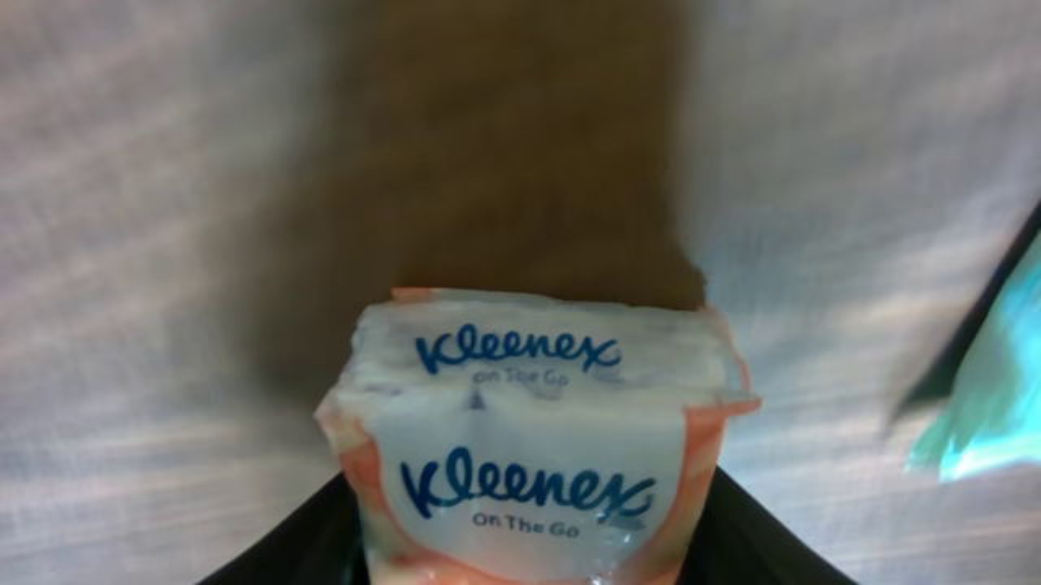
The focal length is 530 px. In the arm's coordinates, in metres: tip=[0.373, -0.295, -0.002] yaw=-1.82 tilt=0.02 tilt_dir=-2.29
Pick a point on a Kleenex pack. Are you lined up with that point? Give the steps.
Kleenex pack: at (537, 455)
Spot straight below the gripper: (516, 468)
Error right in the picture ≈ 0.003 m
Error up in the picture ≈ 0.026 m
Picture right, in the arm's axes = (cos(yaw), sin(yaw)) = (cos(-1.82), sin(-1.82)) = (-0.247, -0.969)
Picture up, in the arm's axes = (-sin(yaw), cos(yaw)) = (0.969, -0.247)
Move = error right × picture right + error up × picture up = 0.003 × (-0.247, -0.969) + 0.026 × (0.969, -0.247) = (0.024, -0.009) m
Goal = tip + move = (0.373, -0.295) + (0.024, -0.009) = (0.397, -0.304) m
Length of the move = √(0.024² + (-0.009)²) = 0.026 m
Lined up (within 0.02 m)? 0.026 ≥ 0.02, so no
